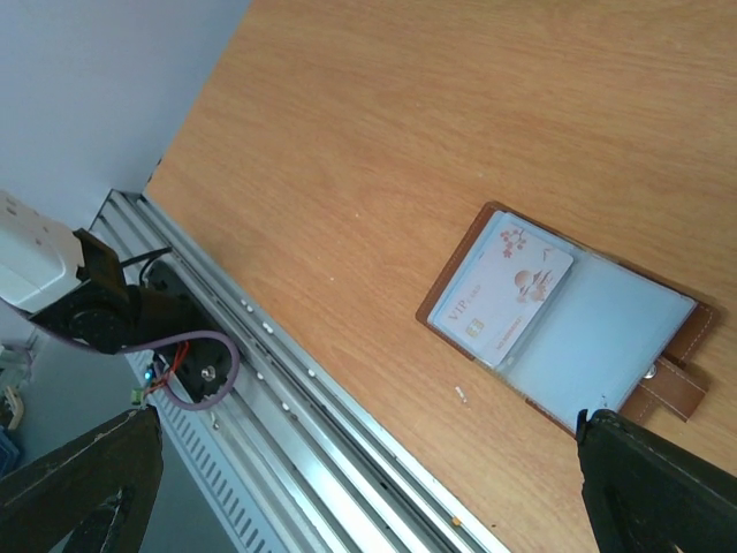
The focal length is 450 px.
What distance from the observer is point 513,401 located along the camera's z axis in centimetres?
29.2

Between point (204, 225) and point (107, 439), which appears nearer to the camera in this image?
point (107, 439)

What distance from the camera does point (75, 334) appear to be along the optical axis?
1.256 ft

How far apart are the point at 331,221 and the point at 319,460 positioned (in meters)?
0.207

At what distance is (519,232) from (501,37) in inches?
7.01

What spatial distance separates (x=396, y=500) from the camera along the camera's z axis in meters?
0.323

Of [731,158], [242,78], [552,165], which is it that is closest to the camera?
[731,158]

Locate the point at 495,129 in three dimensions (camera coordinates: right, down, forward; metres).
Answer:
(0.101, -0.112, 0.351)

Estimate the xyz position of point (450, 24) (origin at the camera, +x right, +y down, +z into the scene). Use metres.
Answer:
(0.077, -0.223, 0.404)

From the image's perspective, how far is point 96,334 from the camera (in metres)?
0.393

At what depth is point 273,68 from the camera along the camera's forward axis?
1.772ft

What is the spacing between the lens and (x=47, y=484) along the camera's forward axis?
2.48 inches

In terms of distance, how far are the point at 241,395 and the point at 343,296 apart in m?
0.142

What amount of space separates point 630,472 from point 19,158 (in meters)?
0.741

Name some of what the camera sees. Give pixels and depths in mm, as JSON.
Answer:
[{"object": "brown card holder", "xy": [679, 334], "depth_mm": 246}]

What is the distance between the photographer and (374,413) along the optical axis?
34.6cm

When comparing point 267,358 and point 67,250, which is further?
point 267,358

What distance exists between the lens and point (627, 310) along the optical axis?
25.3 cm
